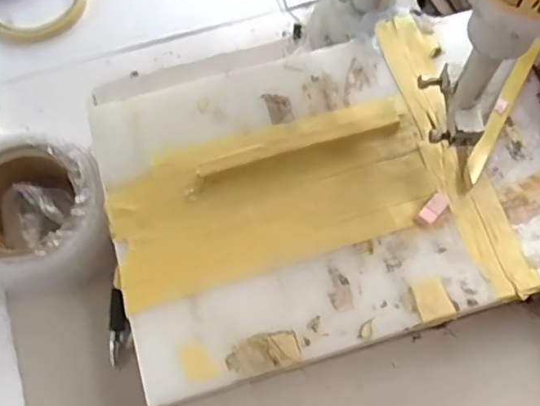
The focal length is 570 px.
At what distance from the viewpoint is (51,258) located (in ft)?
1.17

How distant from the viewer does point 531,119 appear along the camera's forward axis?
0.37m

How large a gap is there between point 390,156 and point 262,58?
160 mm

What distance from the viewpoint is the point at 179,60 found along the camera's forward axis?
468 millimetres

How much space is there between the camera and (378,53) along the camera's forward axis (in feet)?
1.29

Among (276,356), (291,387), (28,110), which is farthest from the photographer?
(28,110)

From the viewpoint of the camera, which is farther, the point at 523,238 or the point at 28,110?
the point at 28,110

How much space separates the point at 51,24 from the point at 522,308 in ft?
1.41

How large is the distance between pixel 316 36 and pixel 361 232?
17.3 cm

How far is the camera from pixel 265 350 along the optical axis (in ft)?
1.05

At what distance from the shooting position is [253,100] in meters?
0.38

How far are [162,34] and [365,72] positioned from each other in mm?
187

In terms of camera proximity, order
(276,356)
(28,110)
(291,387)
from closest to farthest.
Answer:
(276,356)
(291,387)
(28,110)

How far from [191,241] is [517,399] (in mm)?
235

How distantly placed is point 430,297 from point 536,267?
67 mm

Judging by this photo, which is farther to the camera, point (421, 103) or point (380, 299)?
point (421, 103)

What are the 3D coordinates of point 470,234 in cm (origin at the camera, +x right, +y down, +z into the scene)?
(12.2, 1.9, 34.4)

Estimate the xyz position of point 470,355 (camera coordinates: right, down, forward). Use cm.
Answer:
(13.5, 10.3, 37.9)

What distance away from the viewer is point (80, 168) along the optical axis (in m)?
0.38

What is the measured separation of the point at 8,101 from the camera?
0.46 metres

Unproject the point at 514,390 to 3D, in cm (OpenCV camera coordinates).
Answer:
(16.1, 12.3, 36.9)

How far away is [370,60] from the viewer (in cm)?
39.2
